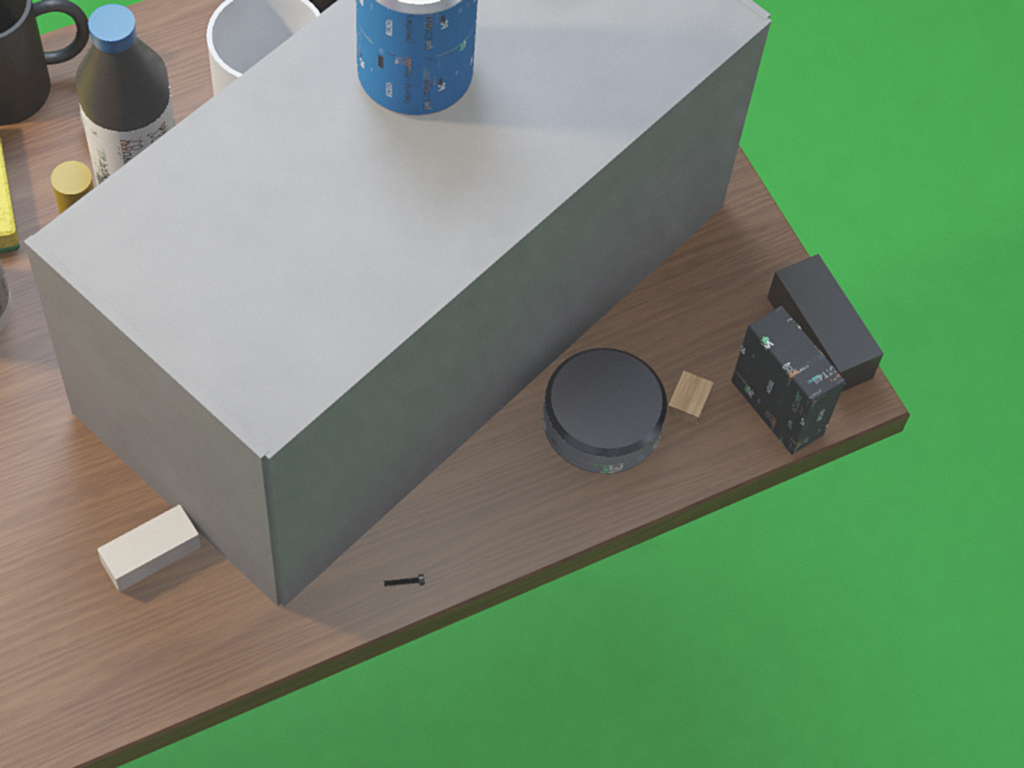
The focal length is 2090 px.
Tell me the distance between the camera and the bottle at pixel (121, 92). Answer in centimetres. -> Approximately 140 cm.
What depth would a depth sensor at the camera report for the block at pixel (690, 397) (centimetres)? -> About 147 cm from the camera.
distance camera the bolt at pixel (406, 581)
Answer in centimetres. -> Its depth is about 140 cm.
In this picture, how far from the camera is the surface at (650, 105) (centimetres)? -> The depth is 133 cm.
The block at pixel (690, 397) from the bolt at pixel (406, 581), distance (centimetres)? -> Best guess: 24 cm.
